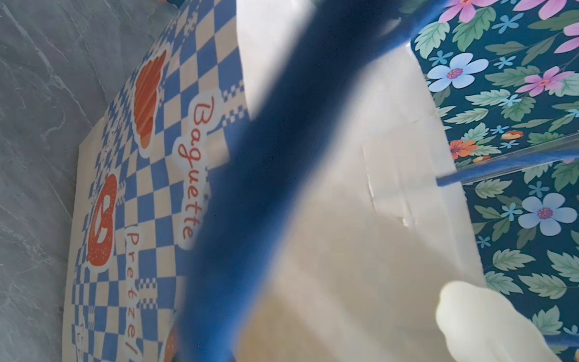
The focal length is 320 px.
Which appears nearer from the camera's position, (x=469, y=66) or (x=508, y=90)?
(x=469, y=66)

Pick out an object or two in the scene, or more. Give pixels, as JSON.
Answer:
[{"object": "paper bag", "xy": [337, 219]}]

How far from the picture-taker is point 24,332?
23.6cm

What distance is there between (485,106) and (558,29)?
0.176 m

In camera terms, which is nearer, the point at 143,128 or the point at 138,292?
the point at 138,292

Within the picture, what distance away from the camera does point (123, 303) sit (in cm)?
12.1

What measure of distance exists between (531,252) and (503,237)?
58 mm

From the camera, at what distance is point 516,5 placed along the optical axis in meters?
0.564

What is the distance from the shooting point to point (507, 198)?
95.5cm

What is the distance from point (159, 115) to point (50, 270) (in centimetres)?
24.0

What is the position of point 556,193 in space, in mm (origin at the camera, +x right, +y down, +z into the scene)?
(576, 27, 892)

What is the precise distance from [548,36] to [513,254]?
0.495 m

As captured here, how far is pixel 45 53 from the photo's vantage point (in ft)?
1.018

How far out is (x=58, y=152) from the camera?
0.963 feet

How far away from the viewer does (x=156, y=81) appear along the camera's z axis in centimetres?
14.1

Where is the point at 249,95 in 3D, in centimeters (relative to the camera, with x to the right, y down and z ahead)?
(-1.2, -2.3, 9.5)

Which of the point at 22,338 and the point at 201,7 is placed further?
the point at 22,338

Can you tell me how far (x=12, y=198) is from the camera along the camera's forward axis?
0.253 meters
